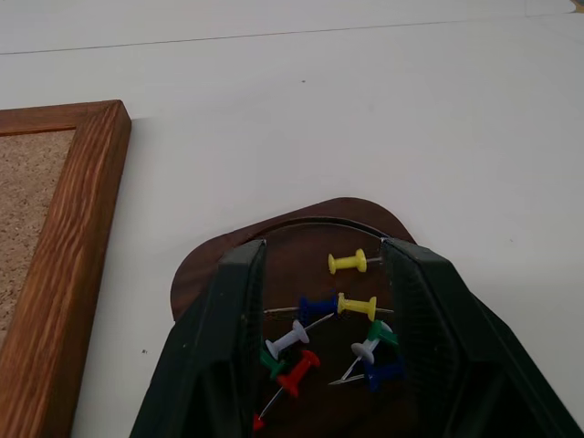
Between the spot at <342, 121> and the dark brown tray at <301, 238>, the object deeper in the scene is the spot at <342, 121>.
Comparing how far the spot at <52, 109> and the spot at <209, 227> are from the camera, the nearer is the spot at <209, 227>.
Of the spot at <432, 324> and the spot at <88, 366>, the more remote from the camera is the spot at <88, 366>.
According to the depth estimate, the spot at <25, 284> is 0.127 metres from the camera.
